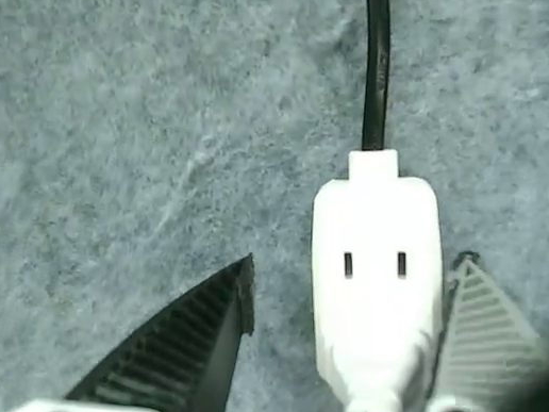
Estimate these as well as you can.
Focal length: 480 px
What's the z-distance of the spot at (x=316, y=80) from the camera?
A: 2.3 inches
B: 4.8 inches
B
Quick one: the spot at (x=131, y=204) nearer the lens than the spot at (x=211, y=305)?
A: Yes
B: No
B
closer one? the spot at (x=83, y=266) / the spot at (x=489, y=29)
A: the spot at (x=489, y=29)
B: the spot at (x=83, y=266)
A
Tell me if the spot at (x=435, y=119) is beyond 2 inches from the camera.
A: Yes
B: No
A
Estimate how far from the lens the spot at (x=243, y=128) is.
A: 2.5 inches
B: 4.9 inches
B
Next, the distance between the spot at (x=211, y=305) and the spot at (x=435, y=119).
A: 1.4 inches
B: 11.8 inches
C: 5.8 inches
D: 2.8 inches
D
